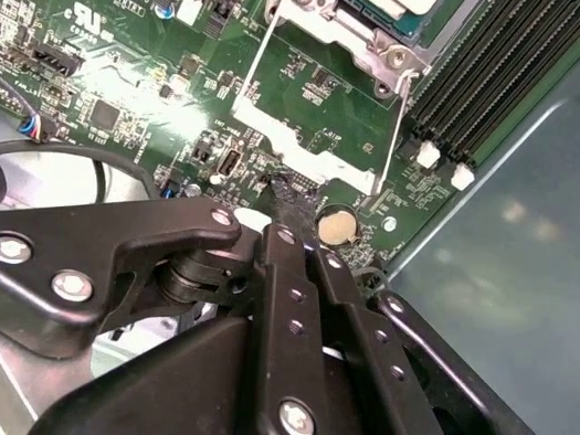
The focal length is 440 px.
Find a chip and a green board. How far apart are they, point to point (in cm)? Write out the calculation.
Chip: pixel (103, 117), depth ≈ 19.8 cm
Green board: pixel (133, 49), depth ≈ 18.2 cm
Gap in the image plane ≈ 3.0 cm
Depth gap = 19.8 - 18.2 = 1.6 cm
Distance = sqrt(gap in the image plane^2 + depth gap^2) = sqrt(3.0^2 + 1.6^2) = 3.4 cm
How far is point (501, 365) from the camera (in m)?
0.152
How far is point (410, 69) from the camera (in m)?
0.180
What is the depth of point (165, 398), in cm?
6.3
